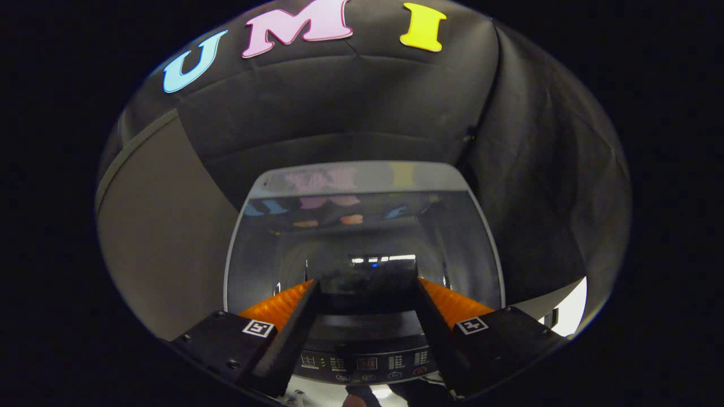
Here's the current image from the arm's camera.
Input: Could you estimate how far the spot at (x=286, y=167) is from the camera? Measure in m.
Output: It's about 0.701 meters away.
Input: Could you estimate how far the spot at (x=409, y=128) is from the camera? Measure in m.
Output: It's about 0.630 meters away.
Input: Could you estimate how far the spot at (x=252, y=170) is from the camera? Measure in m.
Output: It's about 0.674 meters away.
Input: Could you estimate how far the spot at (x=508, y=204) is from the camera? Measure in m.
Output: It's about 0.615 meters away.
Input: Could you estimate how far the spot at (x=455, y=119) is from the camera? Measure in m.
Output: It's about 0.595 meters away.
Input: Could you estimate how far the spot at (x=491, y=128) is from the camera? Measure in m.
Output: It's about 0.568 meters away.
